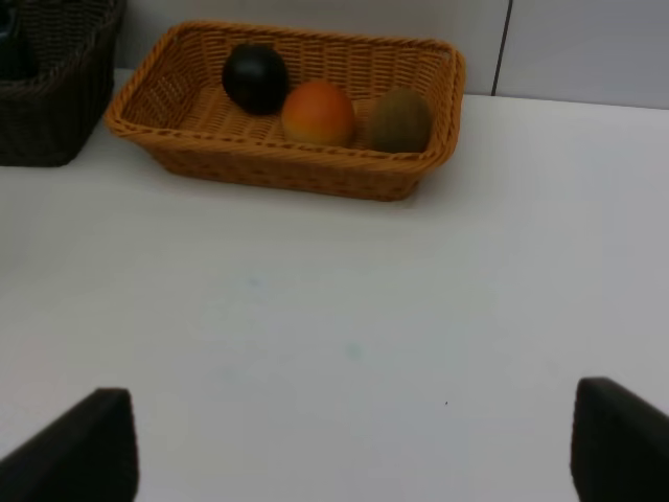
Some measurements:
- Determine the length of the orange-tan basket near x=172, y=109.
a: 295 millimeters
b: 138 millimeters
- a: 295 millimeters
